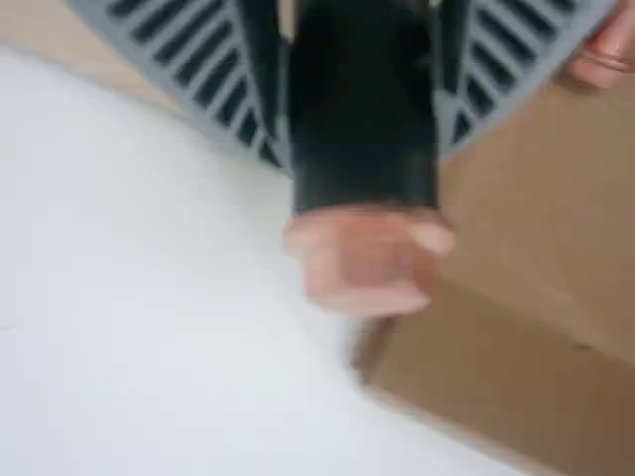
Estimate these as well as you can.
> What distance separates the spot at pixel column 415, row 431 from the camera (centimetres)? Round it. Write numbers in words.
twenty-six centimetres
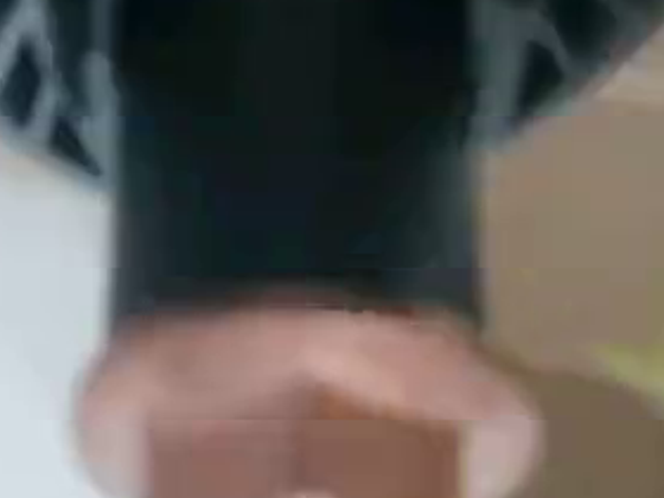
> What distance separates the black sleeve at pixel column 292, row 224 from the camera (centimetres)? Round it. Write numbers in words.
eleven centimetres
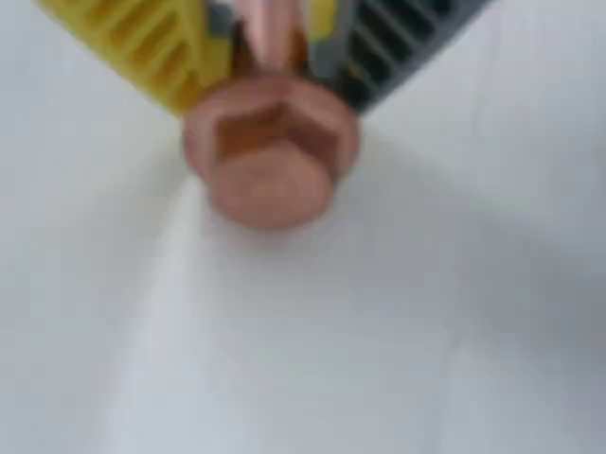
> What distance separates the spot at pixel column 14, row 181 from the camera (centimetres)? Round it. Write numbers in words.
ten centimetres
